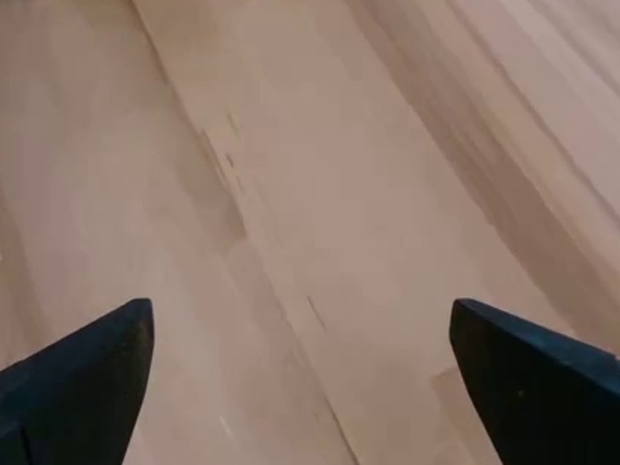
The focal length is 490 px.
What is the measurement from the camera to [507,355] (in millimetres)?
90

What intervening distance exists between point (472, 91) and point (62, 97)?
0.810 feet

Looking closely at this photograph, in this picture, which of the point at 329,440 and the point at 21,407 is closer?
the point at 21,407

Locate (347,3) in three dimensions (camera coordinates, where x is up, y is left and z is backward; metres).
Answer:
(0.136, -0.021, -0.291)

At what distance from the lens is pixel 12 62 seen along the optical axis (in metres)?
0.307

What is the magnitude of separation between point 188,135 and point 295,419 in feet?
0.546

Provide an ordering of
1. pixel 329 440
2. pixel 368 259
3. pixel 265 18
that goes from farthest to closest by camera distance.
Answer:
pixel 265 18 → pixel 368 259 → pixel 329 440

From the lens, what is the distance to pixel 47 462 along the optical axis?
61 mm

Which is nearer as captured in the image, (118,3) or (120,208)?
(120,208)

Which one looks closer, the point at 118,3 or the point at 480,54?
the point at 480,54

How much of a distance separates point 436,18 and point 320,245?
0.147 metres

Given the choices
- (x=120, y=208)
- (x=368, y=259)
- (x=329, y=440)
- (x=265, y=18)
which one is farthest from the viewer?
(x=265, y=18)

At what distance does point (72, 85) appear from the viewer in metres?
0.297

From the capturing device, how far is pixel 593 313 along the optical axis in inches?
9.17

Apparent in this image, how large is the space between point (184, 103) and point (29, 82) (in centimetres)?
11.3

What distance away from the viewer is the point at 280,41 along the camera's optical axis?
289mm

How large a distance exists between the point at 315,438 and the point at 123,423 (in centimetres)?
16.1

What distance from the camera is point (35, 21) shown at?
0.315m

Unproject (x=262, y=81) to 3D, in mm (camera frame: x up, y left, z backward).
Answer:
(88, 29, -283)

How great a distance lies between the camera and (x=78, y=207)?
0.274 meters

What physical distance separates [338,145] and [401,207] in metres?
0.048

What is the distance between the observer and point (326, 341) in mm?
240

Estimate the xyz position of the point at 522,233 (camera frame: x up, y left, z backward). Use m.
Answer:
(-0.001, -0.102, -0.245)
